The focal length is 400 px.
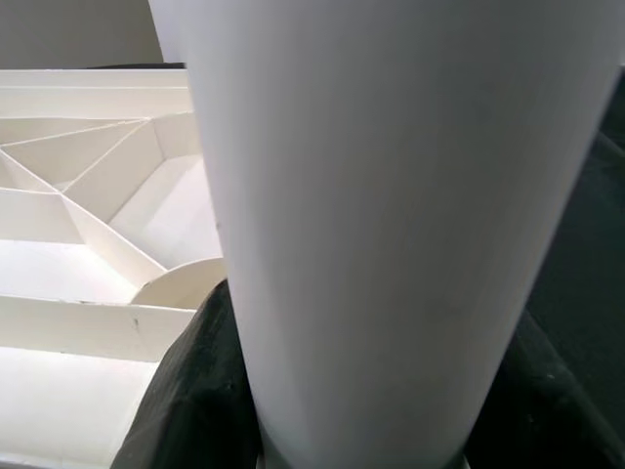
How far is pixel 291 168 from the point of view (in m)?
0.049

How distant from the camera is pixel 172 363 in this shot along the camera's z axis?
0.204 feet

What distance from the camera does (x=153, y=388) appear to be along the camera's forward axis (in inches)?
2.41

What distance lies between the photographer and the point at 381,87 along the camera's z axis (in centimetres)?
4.3

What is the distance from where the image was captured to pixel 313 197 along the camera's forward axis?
0.163 feet

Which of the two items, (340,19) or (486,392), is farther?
(486,392)

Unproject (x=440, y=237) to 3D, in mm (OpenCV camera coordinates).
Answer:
(16, 1, 51)

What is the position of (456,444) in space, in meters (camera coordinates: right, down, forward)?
(0.022, 0.033, 0.060)

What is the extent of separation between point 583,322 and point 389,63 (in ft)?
0.617

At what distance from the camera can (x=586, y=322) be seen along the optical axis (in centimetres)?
17.8

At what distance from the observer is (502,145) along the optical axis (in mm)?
46

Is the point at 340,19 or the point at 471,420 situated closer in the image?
the point at 340,19

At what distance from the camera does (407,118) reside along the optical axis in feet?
0.144

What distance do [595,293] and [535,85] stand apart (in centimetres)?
19.1

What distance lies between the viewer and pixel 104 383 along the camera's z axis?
164 mm

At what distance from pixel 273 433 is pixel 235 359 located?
1.3 cm

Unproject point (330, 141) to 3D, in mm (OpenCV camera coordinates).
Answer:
(2, -10, 46)

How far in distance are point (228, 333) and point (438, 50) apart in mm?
50

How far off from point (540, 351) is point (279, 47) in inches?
2.27
